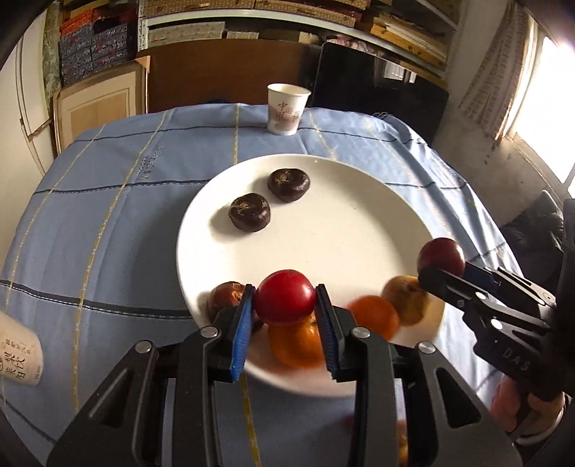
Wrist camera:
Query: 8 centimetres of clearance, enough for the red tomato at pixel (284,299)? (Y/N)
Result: Y
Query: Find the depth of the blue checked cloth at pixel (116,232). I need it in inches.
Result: Somewhere near 7.5 inches.
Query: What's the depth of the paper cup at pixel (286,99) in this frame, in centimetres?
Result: 31.0 centimetres or so.
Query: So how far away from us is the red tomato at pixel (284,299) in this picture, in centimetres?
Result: Somewhere near 10.7 centimetres.
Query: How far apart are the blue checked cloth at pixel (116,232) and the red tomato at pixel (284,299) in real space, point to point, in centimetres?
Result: Just about 20.5 centimetres.
